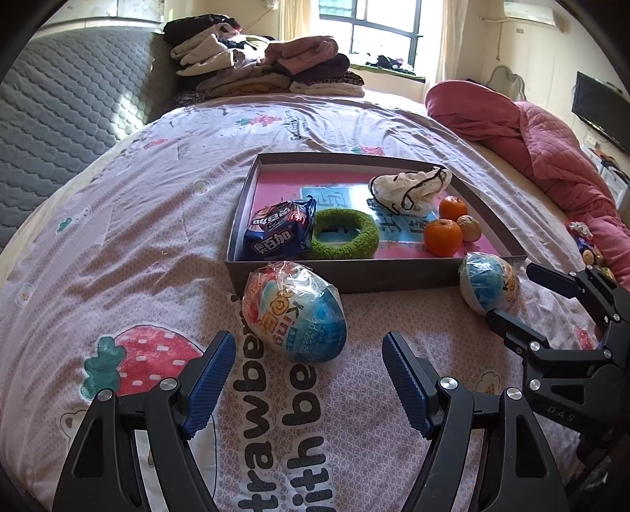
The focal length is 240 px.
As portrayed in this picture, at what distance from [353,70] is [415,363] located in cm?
304.1

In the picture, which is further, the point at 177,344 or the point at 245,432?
the point at 177,344

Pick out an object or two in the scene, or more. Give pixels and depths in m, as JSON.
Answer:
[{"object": "bedspread", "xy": [118, 236], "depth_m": 0.216}]

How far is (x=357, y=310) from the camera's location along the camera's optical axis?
178mm

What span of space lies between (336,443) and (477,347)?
0.13 meters

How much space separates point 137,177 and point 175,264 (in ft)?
0.90

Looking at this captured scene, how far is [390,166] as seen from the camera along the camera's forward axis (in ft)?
1.13

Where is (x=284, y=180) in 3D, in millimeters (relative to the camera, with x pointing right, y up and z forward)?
(-37, 123, 318)

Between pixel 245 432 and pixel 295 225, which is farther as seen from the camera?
pixel 295 225

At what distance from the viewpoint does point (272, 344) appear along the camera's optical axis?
13.1 centimetres

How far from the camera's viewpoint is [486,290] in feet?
0.47

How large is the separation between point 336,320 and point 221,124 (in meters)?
0.60

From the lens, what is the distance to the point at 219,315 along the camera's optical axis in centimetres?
17.2

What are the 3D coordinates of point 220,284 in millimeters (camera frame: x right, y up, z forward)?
(-76, -12, 193)

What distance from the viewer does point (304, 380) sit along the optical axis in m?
0.14

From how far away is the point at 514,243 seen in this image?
0.21 meters

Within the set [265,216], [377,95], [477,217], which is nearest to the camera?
[265,216]

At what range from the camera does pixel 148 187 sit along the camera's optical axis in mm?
302
